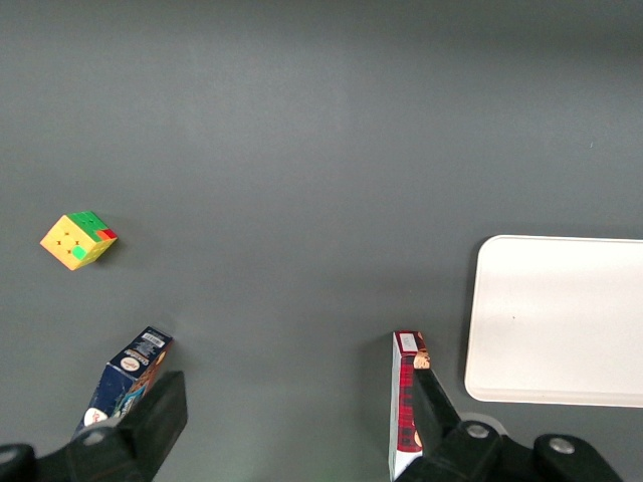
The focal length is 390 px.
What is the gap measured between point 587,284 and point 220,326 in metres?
0.562

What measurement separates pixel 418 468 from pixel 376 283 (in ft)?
1.679

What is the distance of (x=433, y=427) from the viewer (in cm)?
11.5

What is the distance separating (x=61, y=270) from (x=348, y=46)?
0.542 m

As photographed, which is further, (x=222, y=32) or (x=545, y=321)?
(x=545, y=321)

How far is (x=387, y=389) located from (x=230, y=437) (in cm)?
27.4

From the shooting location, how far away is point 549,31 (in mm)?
520

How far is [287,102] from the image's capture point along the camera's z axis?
54.5cm

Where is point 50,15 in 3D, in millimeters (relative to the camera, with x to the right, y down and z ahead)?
(-373, -315, 531)

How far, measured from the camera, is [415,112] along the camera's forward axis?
1.782ft

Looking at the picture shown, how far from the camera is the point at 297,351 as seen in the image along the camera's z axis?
61.5 centimetres

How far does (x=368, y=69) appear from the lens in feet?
1.752

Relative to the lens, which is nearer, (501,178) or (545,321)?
(501,178)

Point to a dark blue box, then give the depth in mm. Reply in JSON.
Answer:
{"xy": [127, 377], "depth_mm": 500}

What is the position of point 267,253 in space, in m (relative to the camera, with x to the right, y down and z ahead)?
(-0.085, 0.011, 0.586)

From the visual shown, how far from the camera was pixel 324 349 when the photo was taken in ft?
2.012

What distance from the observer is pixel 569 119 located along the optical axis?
1.771 feet

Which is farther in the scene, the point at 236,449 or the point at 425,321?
the point at 236,449
